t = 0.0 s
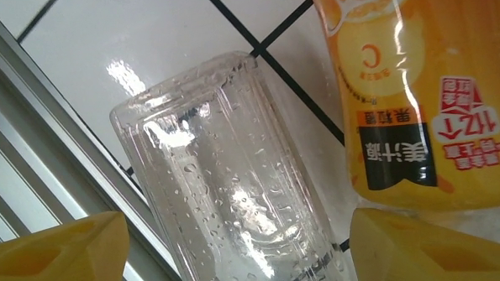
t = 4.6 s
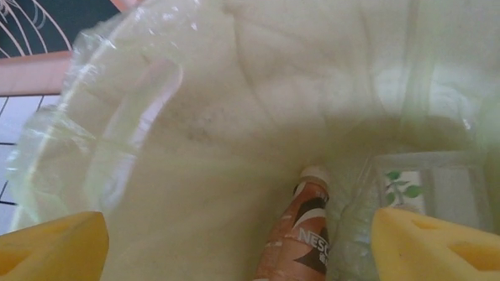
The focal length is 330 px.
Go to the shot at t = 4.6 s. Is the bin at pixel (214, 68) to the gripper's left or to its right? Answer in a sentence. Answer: To bring the tool in line with the bin at pixel (214, 68), nudge it left.
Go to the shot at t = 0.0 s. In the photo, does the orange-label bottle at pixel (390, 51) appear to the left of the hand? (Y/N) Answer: N
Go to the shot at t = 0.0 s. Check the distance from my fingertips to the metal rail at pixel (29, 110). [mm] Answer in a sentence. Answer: The gap from the gripper tips to the metal rail at pixel (29, 110) is around 158 mm.
